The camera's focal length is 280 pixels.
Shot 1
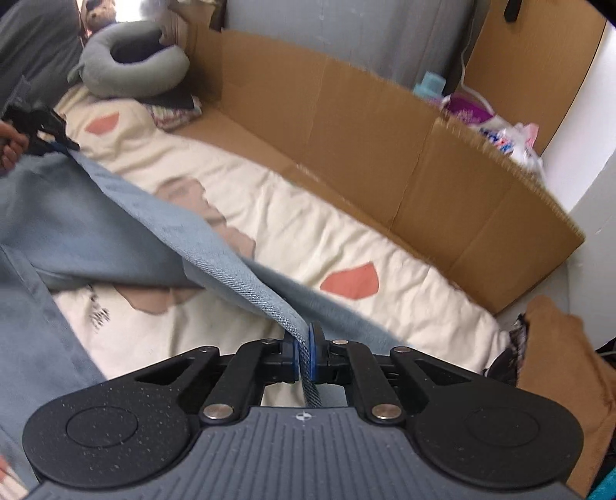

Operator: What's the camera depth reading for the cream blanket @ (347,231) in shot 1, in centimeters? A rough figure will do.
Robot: approximately 45 centimetres
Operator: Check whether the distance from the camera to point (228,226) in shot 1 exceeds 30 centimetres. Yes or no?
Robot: yes
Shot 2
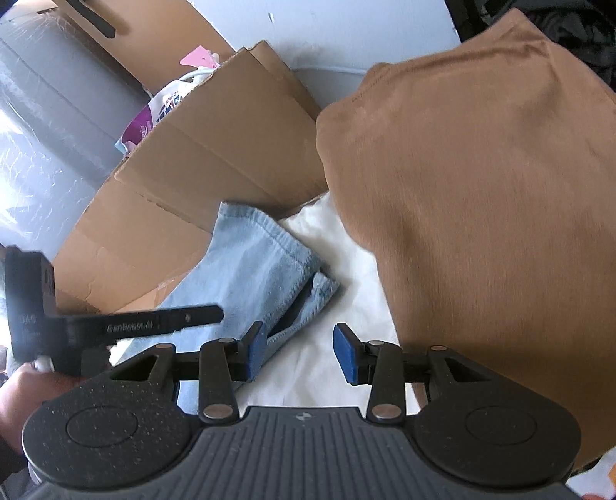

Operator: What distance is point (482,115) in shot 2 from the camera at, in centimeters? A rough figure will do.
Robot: approximately 12 centimetres
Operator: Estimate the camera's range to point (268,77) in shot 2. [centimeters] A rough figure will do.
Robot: approximately 23 centimetres
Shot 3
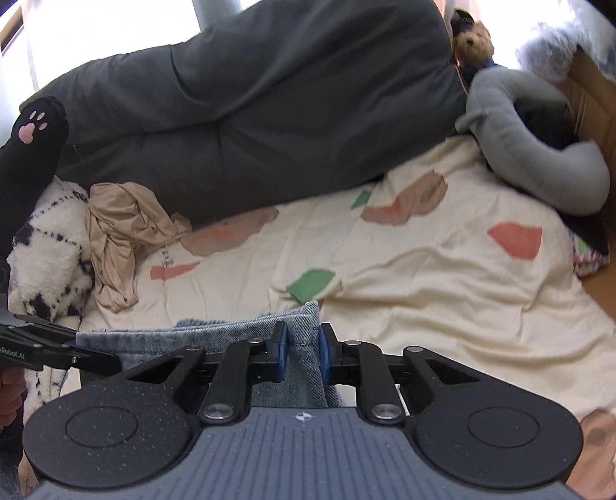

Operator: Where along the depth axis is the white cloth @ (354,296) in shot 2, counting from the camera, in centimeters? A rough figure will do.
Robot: approximately 26 centimetres
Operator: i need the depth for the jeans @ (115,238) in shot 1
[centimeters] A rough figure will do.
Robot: approximately 35 centimetres
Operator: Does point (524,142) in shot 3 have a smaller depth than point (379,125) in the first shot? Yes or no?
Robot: yes
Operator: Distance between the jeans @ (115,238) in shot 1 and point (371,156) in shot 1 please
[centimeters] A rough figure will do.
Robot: approximately 42 centimetres
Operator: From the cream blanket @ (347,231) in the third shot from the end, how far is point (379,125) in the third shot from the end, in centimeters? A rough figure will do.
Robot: approximately 18 centimetres
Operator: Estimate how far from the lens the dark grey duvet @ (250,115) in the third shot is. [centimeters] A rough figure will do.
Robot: approximately 46 centimetres
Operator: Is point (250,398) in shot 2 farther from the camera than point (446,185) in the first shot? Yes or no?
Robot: no
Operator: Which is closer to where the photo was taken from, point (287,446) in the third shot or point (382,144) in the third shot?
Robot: point (287,446) in the third shot
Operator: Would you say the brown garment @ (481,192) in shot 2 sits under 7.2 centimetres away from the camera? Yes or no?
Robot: no
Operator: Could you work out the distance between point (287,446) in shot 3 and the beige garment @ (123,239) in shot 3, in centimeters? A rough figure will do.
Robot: approximately 57 centimetres
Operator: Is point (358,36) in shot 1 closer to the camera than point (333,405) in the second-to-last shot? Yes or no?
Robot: no
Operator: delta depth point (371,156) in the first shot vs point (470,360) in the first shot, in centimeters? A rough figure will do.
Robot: approximately 10 centimetres
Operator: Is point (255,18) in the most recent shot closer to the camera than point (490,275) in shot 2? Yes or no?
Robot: no
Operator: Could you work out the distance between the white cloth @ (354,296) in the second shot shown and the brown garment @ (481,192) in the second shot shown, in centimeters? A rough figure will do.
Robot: approximately 16 centimetres
